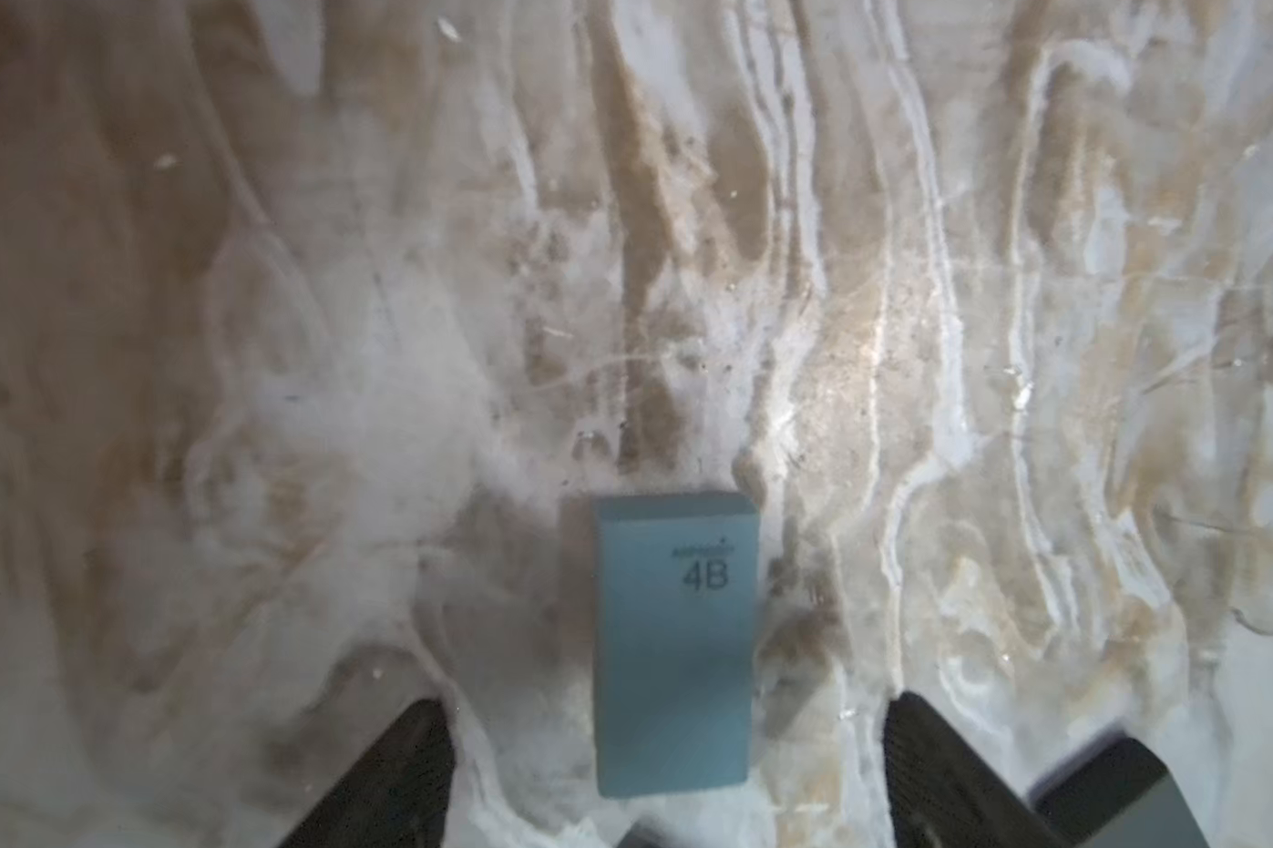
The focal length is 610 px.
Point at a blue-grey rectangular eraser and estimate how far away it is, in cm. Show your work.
Location: (675, 628)
Edge pixels: (595, 644), (755, 645)
Size in pixels = √((755 - 595)² + (645 - 644)²) = 160 px
Actual size ≈ 2.5 cm
Distance = focal length × actual size / size in pixels = 610 × 2.5 / 160 = 9.5 cm
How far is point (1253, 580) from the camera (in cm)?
12.1
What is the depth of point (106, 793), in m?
0.095
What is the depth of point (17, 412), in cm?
8.3
